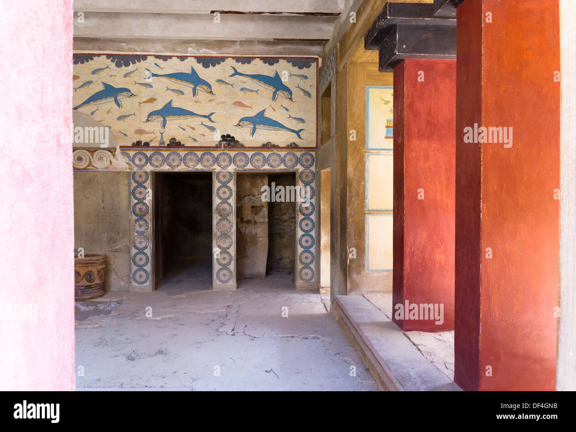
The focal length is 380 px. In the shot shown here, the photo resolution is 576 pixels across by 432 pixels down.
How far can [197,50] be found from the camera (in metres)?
6.59

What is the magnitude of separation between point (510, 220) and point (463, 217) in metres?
0.25

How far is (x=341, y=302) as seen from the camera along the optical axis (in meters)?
4.51

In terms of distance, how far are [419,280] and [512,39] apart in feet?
6.58

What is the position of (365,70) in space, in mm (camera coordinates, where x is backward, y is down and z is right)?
(-4815, -1863, 993)

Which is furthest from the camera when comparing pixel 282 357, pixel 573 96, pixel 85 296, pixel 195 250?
pixel 195 250

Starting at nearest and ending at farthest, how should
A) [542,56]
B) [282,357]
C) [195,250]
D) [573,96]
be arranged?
[573,96] → [542,56] → [282,357] → [195,250]

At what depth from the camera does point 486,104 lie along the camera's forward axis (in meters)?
1.99

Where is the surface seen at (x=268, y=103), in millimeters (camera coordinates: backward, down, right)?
(-6810, -2048, -353)

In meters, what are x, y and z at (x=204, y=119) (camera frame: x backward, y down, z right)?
(-6.75, -1.74, -1.51)

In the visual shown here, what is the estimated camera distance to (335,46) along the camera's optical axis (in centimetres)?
550

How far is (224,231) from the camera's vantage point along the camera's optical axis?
22.4 feet

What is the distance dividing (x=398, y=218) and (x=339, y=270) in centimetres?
198

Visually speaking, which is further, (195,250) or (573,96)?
(195,250)

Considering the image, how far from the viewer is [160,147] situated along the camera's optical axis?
6688 millimetres

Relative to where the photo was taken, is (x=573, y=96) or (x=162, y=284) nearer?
(x=573, y=96)

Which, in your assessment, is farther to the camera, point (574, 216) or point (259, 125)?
point (259, 125)

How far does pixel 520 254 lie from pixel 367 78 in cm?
343

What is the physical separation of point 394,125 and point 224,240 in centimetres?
418

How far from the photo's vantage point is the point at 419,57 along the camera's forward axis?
3.19m

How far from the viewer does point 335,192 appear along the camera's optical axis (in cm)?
545

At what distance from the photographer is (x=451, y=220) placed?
11.0ft

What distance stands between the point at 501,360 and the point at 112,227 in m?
6.35
